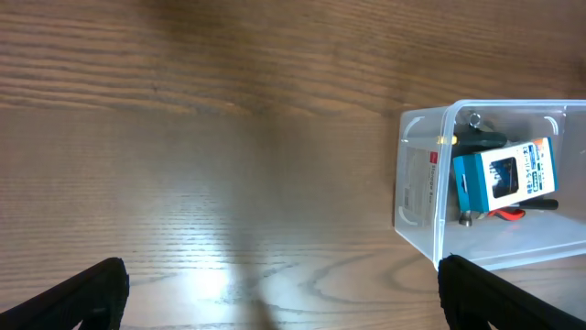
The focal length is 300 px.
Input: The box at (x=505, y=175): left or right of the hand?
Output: right
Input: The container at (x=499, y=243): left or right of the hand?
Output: right
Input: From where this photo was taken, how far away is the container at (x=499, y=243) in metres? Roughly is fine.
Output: about 0.41 meters
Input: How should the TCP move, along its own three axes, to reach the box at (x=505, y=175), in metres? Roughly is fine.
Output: right by 0.27 meters; down by 0.11 meters; forward by 0.27 meters
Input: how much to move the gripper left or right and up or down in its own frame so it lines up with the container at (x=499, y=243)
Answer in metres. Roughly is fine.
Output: right by 0.29 meters; down by 0.21 meters
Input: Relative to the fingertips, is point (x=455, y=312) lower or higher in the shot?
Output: lower
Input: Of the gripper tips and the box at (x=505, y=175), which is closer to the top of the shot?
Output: the box at (x=505, y=175)
